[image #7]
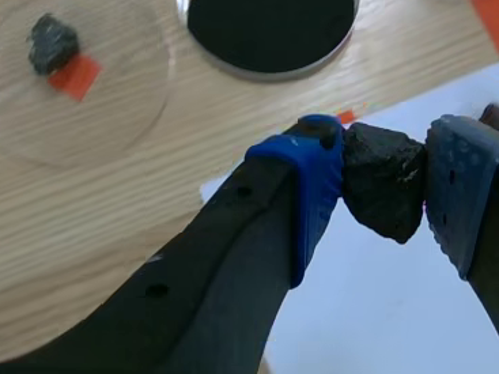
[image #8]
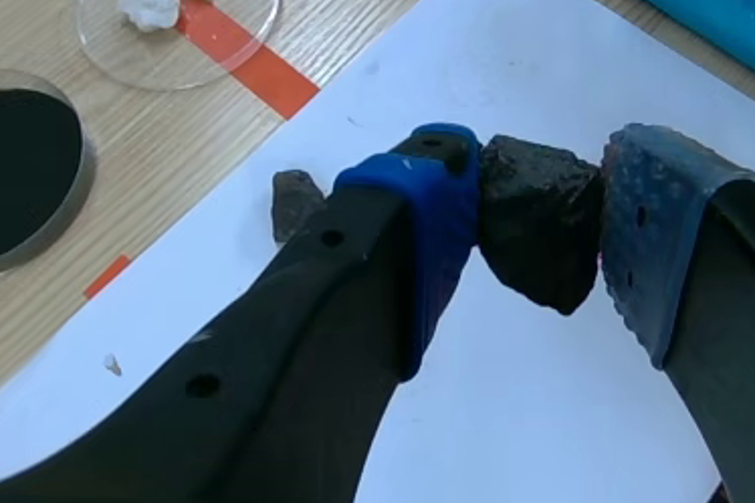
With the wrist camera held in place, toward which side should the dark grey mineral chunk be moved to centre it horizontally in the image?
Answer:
left
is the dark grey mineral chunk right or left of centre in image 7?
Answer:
right
